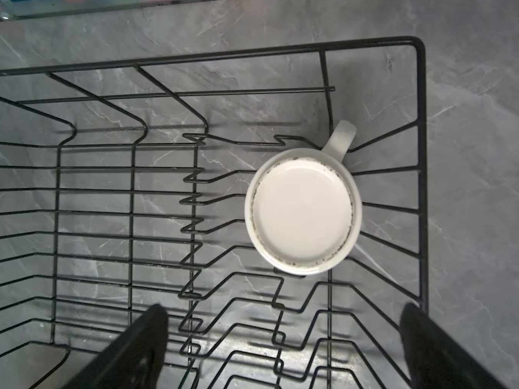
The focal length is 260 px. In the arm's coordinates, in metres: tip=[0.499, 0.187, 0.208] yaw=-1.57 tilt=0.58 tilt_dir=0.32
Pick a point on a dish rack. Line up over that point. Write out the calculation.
Dish rack: at (13, 305)
Spot straight below the gripper: (300, 264)
Offset right in the picture ≈ -0.397 m
Offset up in the picture ≈ -0.099 m
Picture right, in the arm's axes = (cos(yaw), sin(yaw)) = (cos(-1.57), sin(-1.57)) = (0.001, -1.000)
Picture up, in the arm's axes = (-sin(yaw), cos(yaw)) = (1.000, 0.001)
Move = offset right × picture right + offset up × picture up = -0.397 × (0.001, -1.000) + (-0.099) × (1.000, 0.001) = (-0.099, 0.397) m
Target = tip + move = (0.499, 0.187) + (-0.099, 0.397) = (0.400, 0.584) m
Distance to move = √((-0.099)² + 0.397²) = 0.409 m
Lined up before moving (within 0.02 m)? 0.409 ≥ 0.02, so no
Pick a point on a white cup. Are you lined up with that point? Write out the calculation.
White cup: at (303, 207)
Spot straight below the gripper: (300, 264)
Offset right in the picture ≈ 0.002 m
Offset up in the picture ≈ 0.036 m
Picture right, in the arm's axes = (cos(yaw), sin(yaw)) = (cos(-1.57), sin(-1.57)) = (0.001, -1.000)
Picture up, in the arm's axes = (-sin(yaw), cos(yaw)) = (1.000, 0.001)
Move = offset right × picture right + offset up × picture up = 0.002 × (0.001, -1.000) + 0.036 × (1.000, 0.001) = (0.036, -0.002) m
Target = tip + move = (0.499, 0.187) + (0.036, -0.002) = (0.535, 0.185) m
Distance to move = √(0.036² + (-0.002)²) = 0.036 m
Lined up (within 0.02 m)? 0.036 ≥ 0.02, so no
